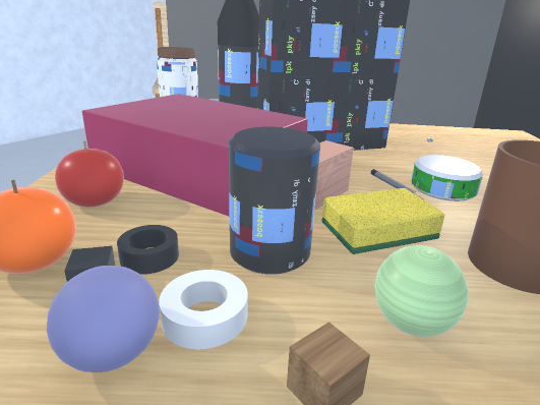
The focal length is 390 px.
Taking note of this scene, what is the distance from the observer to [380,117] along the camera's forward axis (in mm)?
635

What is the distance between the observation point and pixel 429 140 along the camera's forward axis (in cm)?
71.0

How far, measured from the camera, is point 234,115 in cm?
50.8

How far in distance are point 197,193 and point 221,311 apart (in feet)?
0.648

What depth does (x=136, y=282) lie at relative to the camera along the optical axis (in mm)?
232

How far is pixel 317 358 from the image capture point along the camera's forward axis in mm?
211

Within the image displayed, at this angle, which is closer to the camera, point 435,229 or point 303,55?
point 435,229

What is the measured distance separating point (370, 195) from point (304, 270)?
0.126 m

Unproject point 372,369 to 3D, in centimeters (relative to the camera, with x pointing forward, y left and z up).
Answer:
(24.4, -6.5, -10.5)

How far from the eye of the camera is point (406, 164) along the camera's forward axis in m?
0.593

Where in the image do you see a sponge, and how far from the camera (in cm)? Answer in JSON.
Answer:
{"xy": [381, 220], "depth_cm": 36.1}

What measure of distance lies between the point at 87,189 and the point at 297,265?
0.743 feet

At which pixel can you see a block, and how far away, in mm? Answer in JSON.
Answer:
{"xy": [326, 371], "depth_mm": 204}

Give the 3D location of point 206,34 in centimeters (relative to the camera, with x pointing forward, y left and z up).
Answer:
(99.8, 16.1, 43.5)

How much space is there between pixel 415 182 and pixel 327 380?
361 millimetres

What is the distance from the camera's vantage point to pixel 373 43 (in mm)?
574

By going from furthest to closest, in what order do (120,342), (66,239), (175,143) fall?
(175,143)
(66,239)
(120,342)

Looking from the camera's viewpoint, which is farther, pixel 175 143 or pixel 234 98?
pixel 234 98

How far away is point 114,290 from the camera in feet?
0.720
